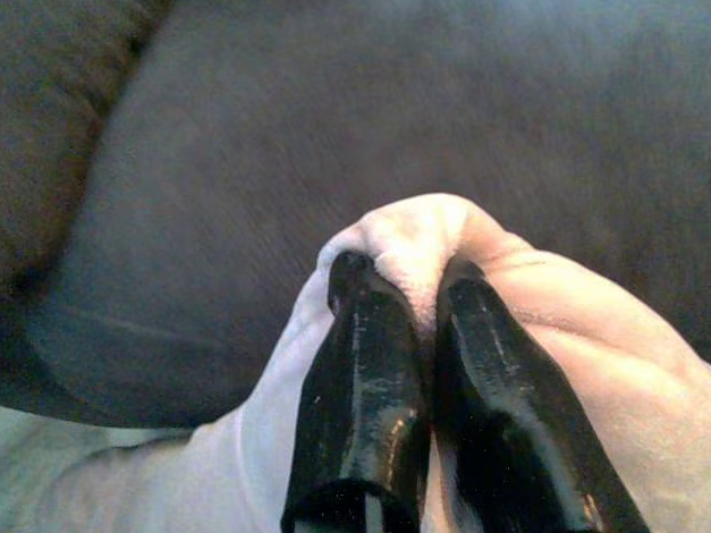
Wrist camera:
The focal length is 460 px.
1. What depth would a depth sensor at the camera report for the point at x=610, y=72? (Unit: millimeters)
roughly 237 mm
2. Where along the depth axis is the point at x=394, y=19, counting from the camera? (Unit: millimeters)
roughly 276 mm
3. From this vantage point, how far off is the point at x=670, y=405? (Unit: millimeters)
roughly 83 mm
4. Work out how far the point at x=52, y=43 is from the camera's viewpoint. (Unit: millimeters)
roughly 252 mm
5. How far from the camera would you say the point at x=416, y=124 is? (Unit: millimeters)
roughly 237 mm
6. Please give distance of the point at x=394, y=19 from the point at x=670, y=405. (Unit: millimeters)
roughly 266 mm
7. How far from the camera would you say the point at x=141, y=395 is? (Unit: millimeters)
roughly 262 mm
